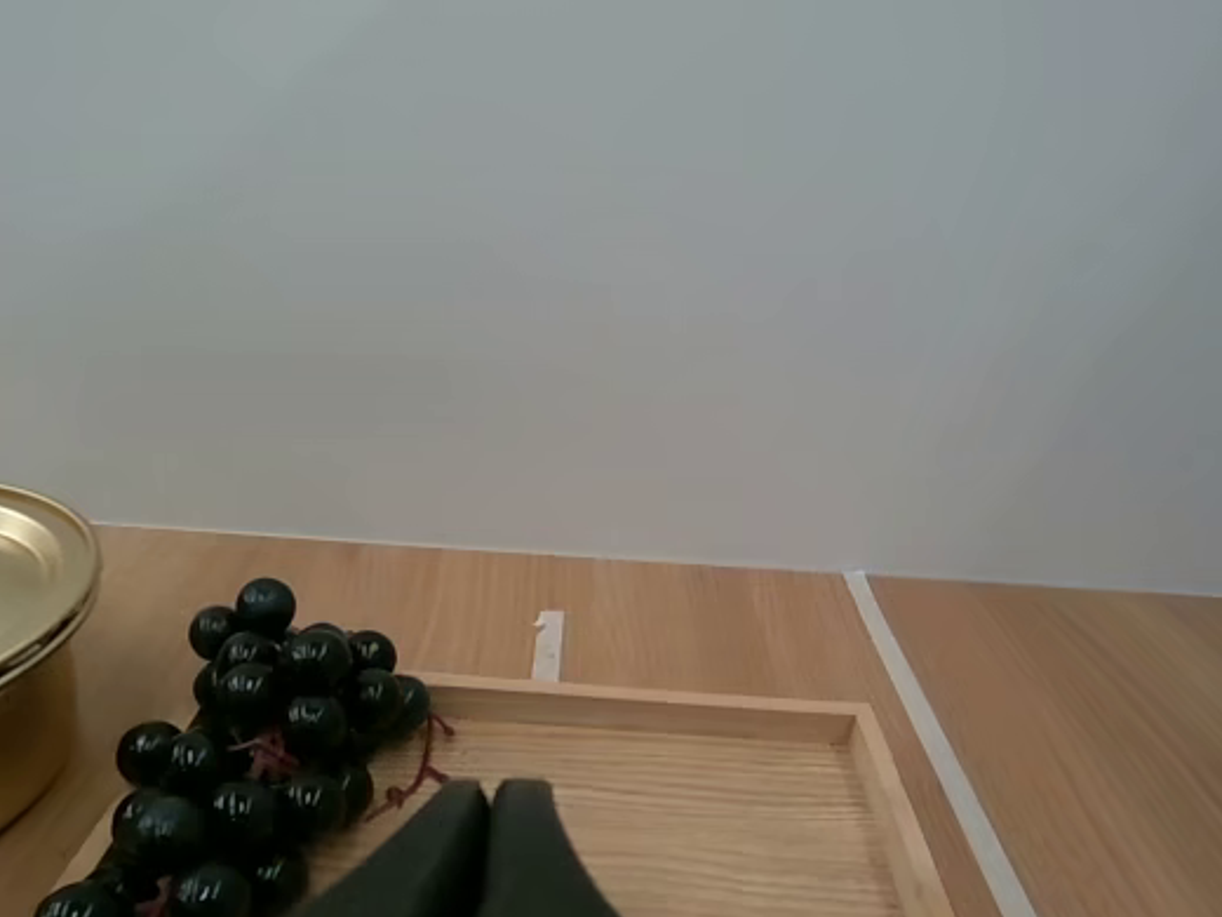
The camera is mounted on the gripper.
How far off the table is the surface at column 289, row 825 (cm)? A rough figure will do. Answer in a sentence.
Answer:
Relative to the table, the height of the surface at column 289, row 825 is 4 centimeters.
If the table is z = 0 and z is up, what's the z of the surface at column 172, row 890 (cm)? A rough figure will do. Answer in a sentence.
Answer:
Relative to the table, the height of the surface at column 172, row 890 is 4 centimeters.
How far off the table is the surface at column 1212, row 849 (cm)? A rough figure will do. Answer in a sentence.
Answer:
The surface at column 1212, row 849 is 0 centimeters above the table.
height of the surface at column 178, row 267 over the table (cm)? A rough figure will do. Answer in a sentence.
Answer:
Relative to the table, the height of the surface at column 178, row 267 is 14 centimeters.
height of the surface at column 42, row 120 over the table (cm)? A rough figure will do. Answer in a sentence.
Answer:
Relative to the table, the height of the surface at column 42, row 120 is 20 centimeters.
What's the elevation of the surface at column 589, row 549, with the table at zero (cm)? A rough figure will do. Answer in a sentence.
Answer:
Measured up from the table, the surface at column 589, row 549 is at 0 centimeters.
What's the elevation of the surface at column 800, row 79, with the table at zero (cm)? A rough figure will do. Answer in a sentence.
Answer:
Relative to the table, the height of the surface at column 800, row 79 is 24 centimeters.
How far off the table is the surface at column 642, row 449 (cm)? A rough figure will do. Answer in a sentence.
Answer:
Measured up from the table, the surface at column 642, row 449 is at 6 centimeters.
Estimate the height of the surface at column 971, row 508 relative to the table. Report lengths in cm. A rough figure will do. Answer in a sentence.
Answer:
Relative to the table, the height of the surface at column 971, row 508 is 4 centimeters.
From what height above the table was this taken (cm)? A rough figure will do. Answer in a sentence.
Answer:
The camera is 24 centimeters above the table.
